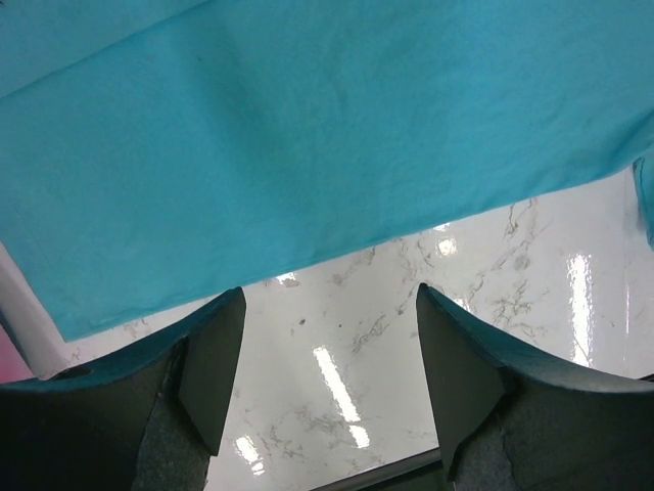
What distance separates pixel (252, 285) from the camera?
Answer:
269 millimetres.
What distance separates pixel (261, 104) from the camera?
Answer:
218 millimetres.
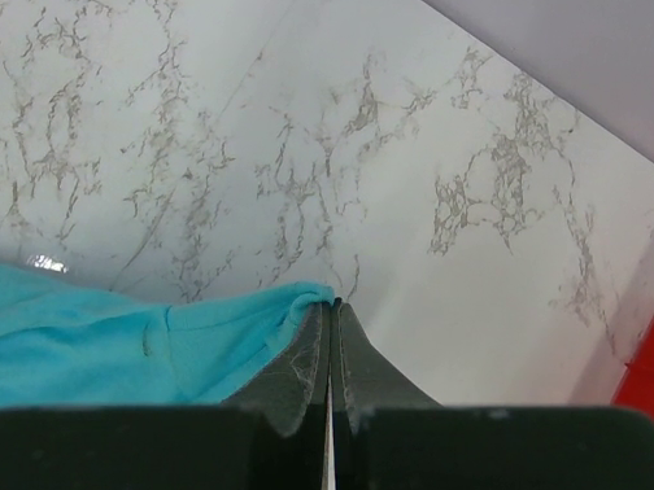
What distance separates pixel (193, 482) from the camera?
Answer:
31 millimetres.
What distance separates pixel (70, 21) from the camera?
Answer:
282 millimetres.
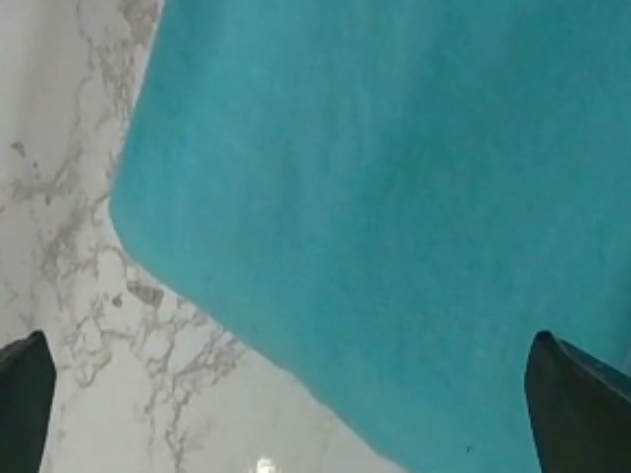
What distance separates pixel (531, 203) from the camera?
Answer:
192 millimetres.
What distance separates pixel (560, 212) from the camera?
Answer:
187 millimetres.
